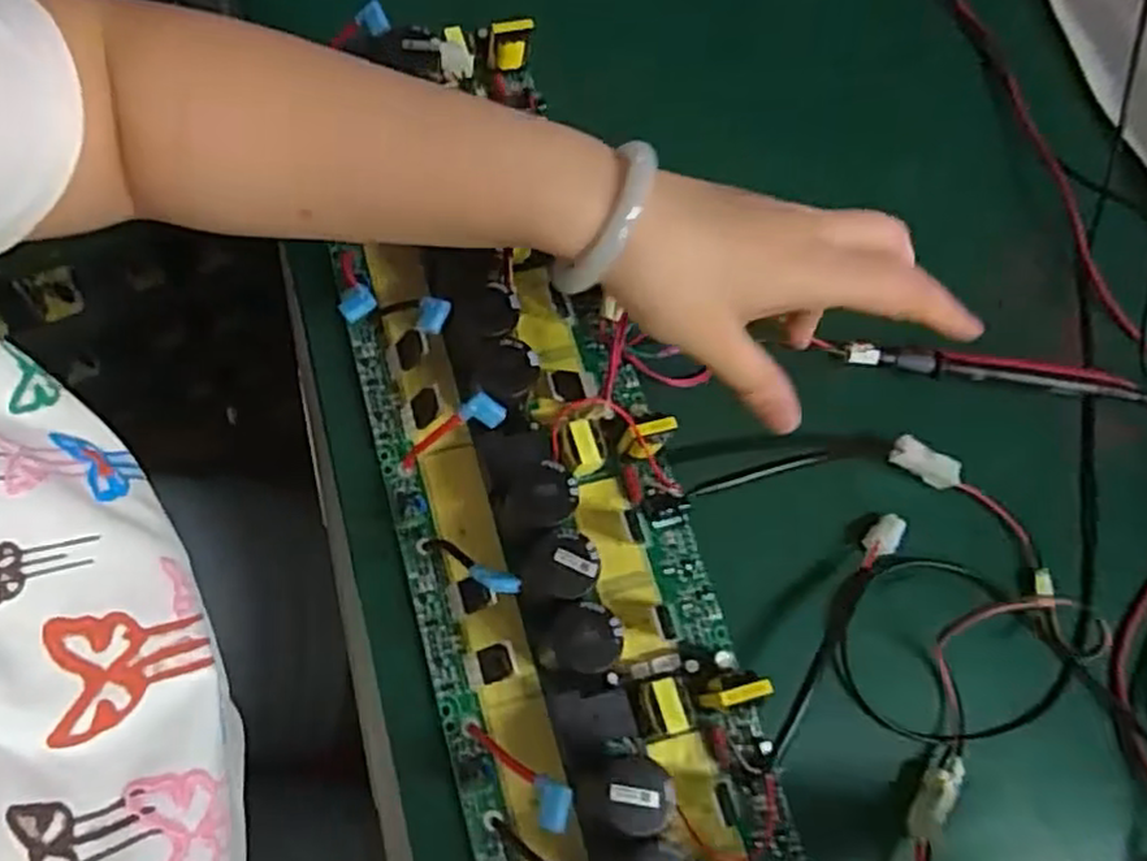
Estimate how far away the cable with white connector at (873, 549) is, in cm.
39.2
